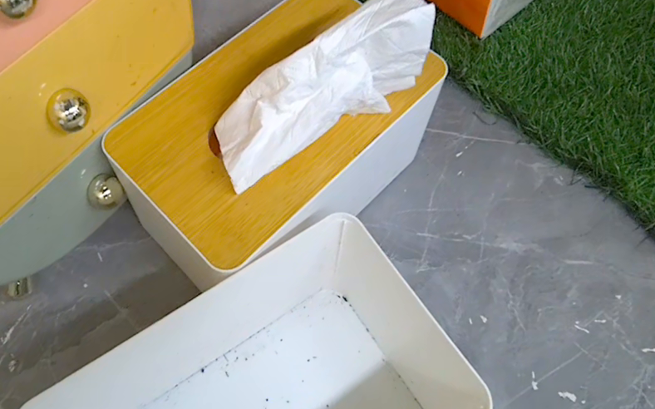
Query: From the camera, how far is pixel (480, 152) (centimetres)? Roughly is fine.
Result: Around 47 cm
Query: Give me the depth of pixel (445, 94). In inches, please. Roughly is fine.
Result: Around 20 in
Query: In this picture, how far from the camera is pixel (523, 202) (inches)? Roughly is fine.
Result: Around 18 in
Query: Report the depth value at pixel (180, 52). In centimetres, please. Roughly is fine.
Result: Around 37 cm
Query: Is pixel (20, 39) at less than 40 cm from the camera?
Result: Yes
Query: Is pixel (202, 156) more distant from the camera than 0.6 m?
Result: No
